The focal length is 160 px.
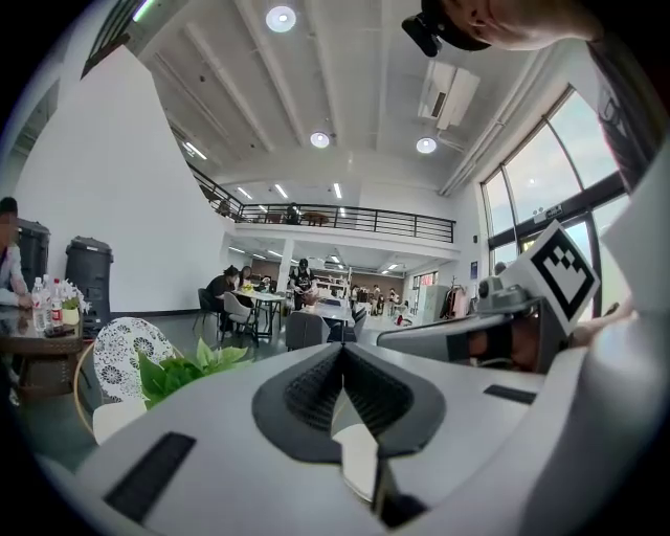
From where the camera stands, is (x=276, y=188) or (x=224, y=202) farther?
(x=276, y=188)

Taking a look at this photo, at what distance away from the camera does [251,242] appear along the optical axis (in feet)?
22.03

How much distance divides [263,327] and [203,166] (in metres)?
8.00

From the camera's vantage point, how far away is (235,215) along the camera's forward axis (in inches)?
208.48

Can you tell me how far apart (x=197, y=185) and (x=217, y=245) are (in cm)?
138.0

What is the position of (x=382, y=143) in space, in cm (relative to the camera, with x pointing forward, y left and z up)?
(431.6, -149.6, 403.4)

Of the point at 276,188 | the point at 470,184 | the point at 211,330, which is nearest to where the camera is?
the point at 211,330

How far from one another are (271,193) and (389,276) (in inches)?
294.07

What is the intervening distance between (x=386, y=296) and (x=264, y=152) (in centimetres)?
856.9

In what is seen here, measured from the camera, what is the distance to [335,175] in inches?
198.59

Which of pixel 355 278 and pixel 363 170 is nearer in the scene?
pixel 363 170

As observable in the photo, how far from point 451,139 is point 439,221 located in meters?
2.50

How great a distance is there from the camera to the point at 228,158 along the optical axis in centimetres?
543.0

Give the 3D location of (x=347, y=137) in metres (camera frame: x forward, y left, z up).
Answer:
(4.488, -0.341, 4.388)

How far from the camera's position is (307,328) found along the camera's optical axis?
1402mm

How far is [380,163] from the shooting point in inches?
188.88

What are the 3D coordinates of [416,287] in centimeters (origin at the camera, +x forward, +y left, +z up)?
(700.0, -374.8, -98.4)

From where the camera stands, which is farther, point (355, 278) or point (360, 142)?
point (355, 278)

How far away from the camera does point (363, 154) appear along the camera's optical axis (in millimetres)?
4888

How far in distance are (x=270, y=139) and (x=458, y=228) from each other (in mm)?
7371

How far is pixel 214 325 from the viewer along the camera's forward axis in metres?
2.32

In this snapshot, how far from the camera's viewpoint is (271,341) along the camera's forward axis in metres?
2.33

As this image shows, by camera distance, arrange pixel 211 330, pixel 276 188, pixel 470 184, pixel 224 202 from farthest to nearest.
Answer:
1. pixel 276 188
2. pixel 224 202
3. pixel 470 184
4. pixel 211 330
